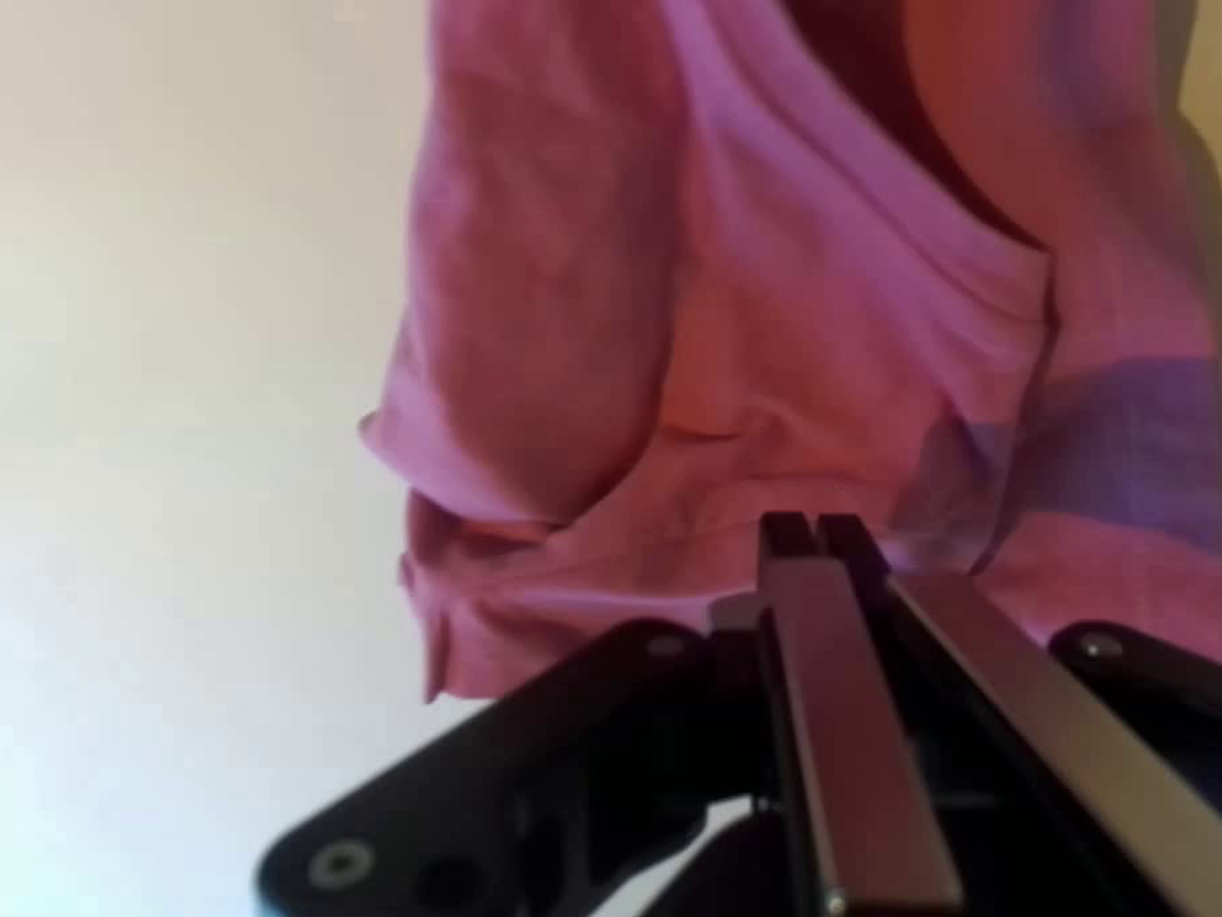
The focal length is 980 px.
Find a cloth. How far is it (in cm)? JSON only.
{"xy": [765, 305], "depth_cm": 21.2}
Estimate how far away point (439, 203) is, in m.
0.197
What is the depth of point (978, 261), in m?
0.183
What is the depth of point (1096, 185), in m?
0.180
